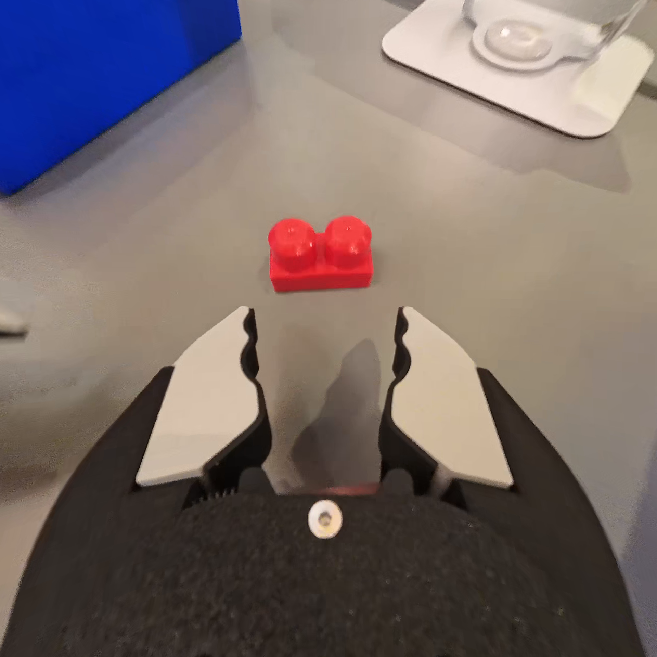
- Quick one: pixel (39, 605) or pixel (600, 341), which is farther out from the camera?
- pixel (600, 341)
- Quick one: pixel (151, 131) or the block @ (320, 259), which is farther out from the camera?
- pixel (151, 131)
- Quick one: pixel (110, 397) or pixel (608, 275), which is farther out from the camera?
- pixel (608, 275)
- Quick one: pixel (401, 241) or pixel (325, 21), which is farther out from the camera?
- pixel (325, 21)
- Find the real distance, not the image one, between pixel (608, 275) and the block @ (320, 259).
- 19.6 cm
